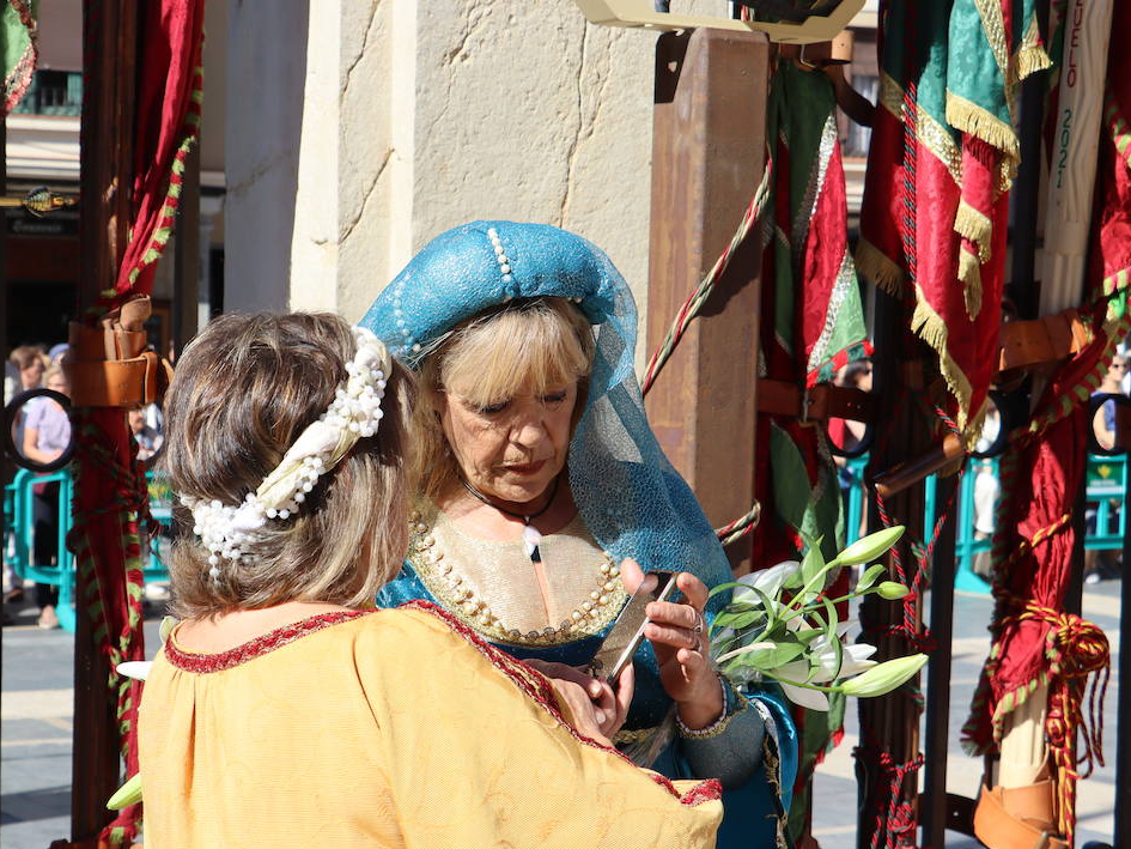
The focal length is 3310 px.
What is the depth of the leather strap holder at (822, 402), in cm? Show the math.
Edges: (756, 397), (874, 407)
Physical size ~ 22.6 cm
Size in pixels = sqrt((874 - 756)**2 + (407 - 397)**2) = 118 px
Distance from the camera = focal length * physical size / size in pixels = 3310 * 22.6 / 118 = 633.9 cm
